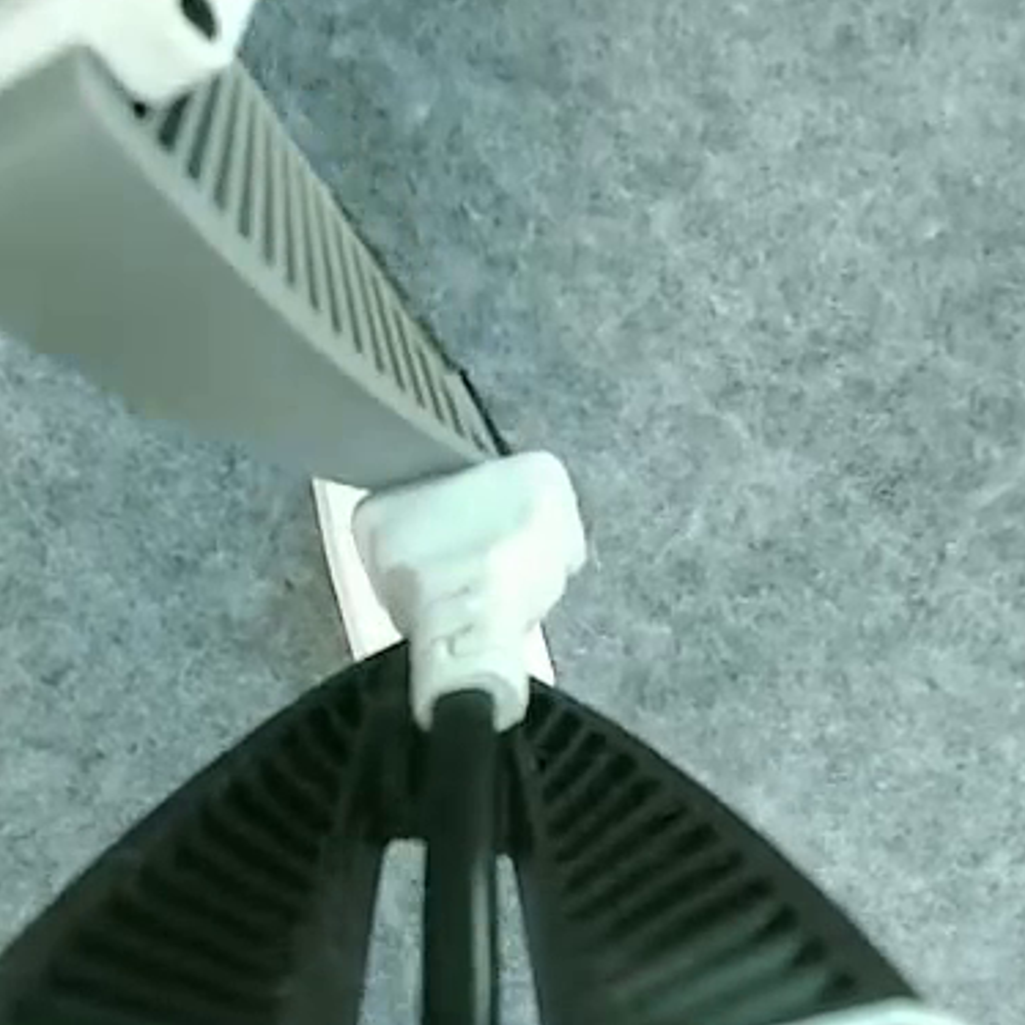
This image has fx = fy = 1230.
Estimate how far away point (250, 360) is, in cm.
10.6
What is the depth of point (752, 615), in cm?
21.2
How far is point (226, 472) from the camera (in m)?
0.207
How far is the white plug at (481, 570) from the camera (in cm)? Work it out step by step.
Physical span ~ 2.5 cm
Edge pixels: (453, 475), (522, 710)
Apparent span = sqrt((522 - 453)**2 + (710 - 475)**2) = 245 px
Distance from the camera = focal length * physical span / apparent span = 1230 * 2.5 / 245 = 12.6 cm
